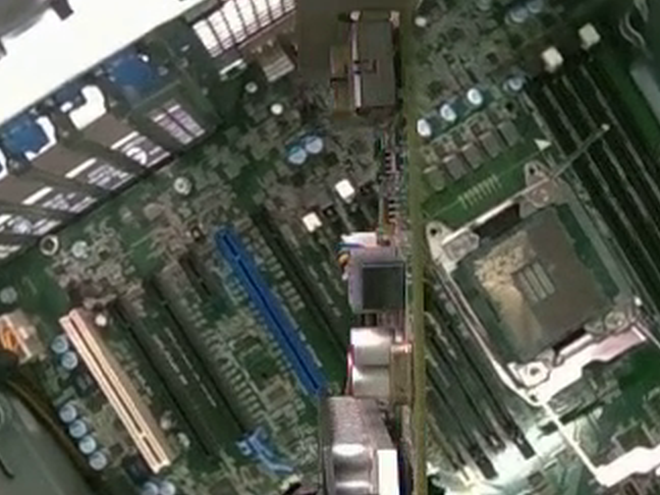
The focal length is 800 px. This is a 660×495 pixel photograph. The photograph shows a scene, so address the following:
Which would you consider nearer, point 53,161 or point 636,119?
point 53,161

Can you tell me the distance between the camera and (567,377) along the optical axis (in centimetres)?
37.7

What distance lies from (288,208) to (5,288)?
143mm

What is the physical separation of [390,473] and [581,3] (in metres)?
0.32

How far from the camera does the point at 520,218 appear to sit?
38.6cm

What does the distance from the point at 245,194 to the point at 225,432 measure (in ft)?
0.38

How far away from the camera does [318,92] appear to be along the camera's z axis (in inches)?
15.25

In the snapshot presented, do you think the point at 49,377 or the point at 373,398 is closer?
the point at 373,398

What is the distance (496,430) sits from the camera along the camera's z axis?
1.264 feet

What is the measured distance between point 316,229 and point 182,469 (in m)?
0.14

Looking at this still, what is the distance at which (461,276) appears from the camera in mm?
386

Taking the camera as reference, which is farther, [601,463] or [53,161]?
[601,463]

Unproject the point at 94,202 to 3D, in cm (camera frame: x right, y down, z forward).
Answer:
(-11.1, -2.1, 37.9)

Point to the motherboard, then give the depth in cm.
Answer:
(188, 253), 38.9 cm

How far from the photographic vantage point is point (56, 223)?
37.3cm

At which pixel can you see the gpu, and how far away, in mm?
(383,392), 145 mm

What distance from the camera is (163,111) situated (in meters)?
0.30

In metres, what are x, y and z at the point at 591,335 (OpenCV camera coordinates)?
(0.125, 0.042, 0.383)

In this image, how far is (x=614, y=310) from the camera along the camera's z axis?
385mm
